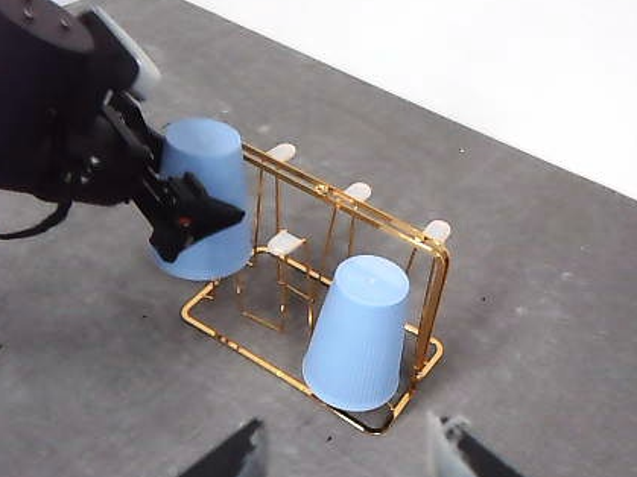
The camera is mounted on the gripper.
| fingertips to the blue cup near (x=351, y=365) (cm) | 38.4 |
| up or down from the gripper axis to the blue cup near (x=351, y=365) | down |
